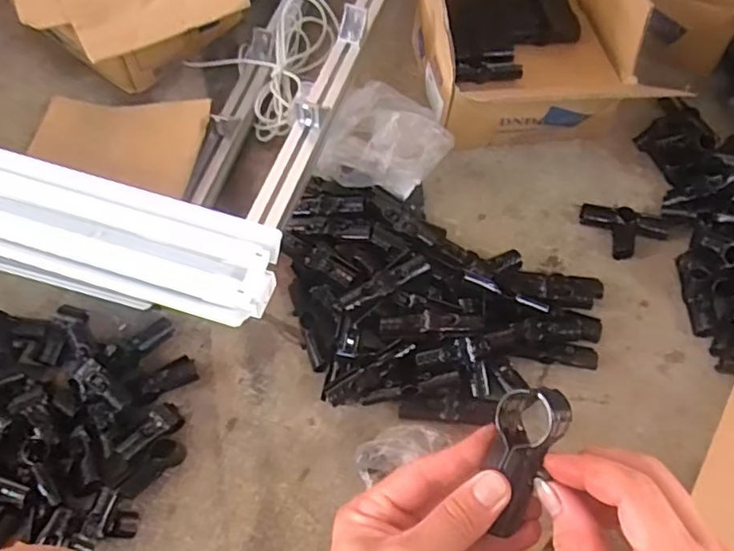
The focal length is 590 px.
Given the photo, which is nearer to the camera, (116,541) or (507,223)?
(116,541)

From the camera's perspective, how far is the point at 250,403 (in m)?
0.780

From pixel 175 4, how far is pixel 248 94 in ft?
0.594

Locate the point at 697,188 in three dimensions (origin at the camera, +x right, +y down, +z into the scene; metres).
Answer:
(0.534, -0.140, 0.931)

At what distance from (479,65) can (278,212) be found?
47.5cm

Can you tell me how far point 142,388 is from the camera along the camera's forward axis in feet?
2.508

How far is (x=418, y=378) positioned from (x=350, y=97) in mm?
454

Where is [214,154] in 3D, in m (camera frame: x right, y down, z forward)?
(-0.242, -0.192, 0.952)

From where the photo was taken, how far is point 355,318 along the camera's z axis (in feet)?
2.525

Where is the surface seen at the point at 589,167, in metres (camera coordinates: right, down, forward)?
(0.387, -0.188, 1.013)

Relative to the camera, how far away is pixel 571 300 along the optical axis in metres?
0.816

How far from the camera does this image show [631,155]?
1.026 meters

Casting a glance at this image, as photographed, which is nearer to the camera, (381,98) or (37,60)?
(381,98)

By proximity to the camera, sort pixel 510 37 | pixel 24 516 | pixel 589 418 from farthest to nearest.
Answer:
pixel 510 37, pixel 589 418, pixel 24 516

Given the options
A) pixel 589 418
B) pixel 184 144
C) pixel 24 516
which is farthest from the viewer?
pixel 184 144

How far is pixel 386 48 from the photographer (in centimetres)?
115.5

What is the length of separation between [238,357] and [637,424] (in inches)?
21.36

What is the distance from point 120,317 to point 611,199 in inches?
30.90

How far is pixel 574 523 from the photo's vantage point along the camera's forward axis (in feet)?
0.948

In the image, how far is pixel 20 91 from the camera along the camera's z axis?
3.598 ft

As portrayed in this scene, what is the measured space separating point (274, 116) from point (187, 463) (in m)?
0.594

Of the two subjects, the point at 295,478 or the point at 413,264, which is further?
the point at 413,264

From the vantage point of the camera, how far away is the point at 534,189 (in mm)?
983
